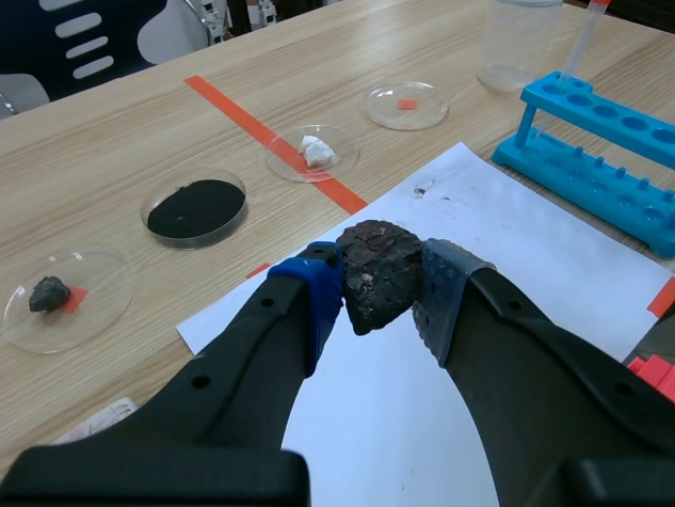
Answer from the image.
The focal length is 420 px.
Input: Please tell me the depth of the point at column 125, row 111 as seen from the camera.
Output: 0.477m.
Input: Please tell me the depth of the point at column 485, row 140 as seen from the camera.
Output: 0.417m.
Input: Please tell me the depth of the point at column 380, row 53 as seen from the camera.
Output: 0.550m.
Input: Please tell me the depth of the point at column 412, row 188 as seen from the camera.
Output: 0.368m.
